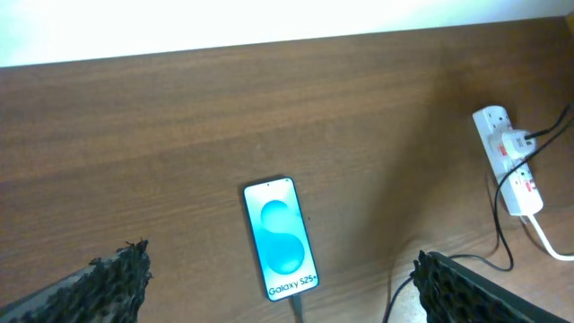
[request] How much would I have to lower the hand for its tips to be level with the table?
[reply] ~0.32 metres
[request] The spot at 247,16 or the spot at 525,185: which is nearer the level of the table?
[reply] the spot at 525,185
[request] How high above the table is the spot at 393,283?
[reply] ~0.00 metres
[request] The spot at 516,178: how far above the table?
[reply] ~0.03 metres
